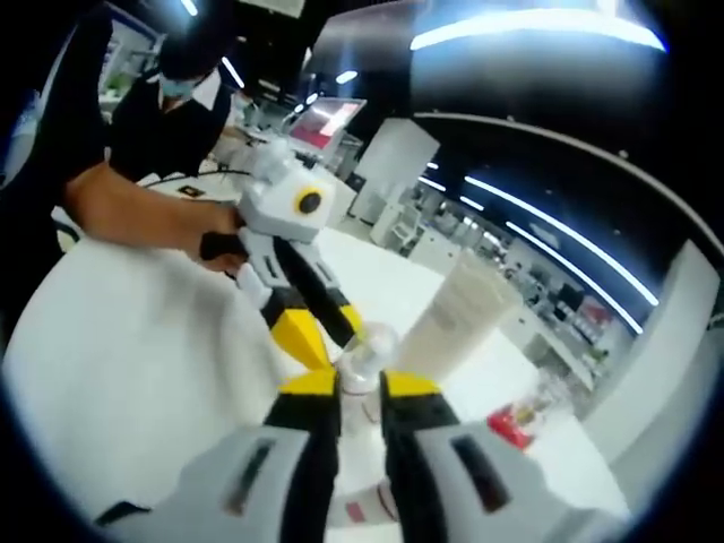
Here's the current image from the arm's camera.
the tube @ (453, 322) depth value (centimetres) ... 15.5
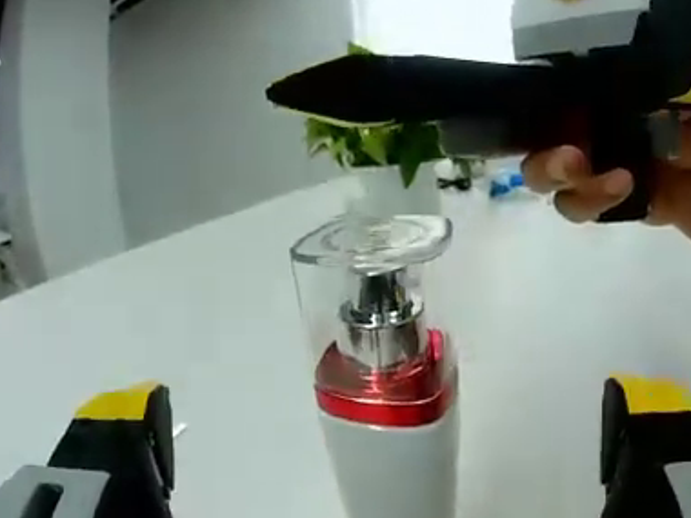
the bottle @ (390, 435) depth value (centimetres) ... 9.4
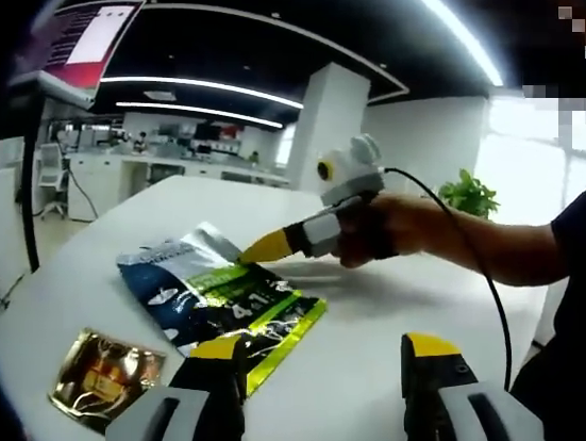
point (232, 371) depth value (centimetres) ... 7.2
